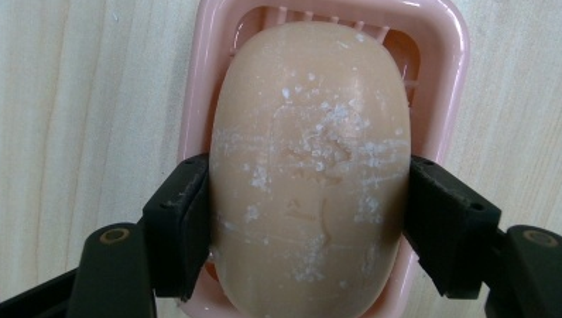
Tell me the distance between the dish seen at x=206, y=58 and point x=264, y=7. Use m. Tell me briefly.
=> The vector from the dish seen at x=206, y=58 to point x=264, y=7 has a length of 0.028 m.
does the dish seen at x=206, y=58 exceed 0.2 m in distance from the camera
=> no
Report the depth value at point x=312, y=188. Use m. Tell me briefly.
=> From the viewpoint of this photo, point x=312, y=188 is 0.074 m away.
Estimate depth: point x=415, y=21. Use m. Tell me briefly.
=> In this image, the depth of point x=415, y=21 is roughly 0.097 m.
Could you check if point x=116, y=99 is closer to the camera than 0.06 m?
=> no
